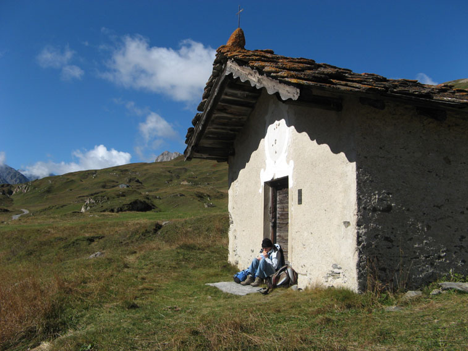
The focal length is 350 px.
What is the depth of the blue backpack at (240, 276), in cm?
730.9
